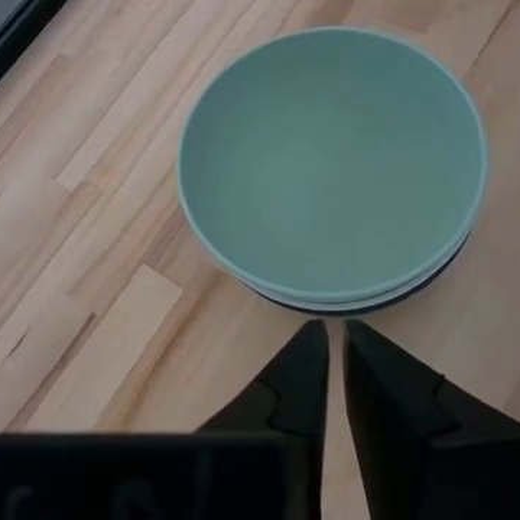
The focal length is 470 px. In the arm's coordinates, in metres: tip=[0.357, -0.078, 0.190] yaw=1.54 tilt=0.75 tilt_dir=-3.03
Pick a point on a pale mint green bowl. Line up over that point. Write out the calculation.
Pale mint green bowl: at (330, 161)
Going straight down, the gripper lands at: (358, 414)
Gap right in the image ≈ -0.007 m
Gap up in the image ≈ 0.139 m
Image right, in the arm's axes = (cos(yaw), sin(yaw)) = (cos(1.54), sin(1.54)) = (0.031, 1.000)
Image up, in the arm's axes = (-sin(yaw), cos(yaw)) = (-1.000, 0.031)
Move = gap right × image right + gap up × image up = -0.007 × (0.031, 1.000) + 0.139 × (-1.000, 0.031) = (-0.139, -0.003) m
Target = tip + move = (0.357, -0.078) + (-0.139, -0.003) = (0.218, -0.081) m
Length of the move = √((-0.139)² + (-0.003)²) = 0.139 m
Lined up before moving (within 0.02 m)? 0.139 ≥ 0.02, so no
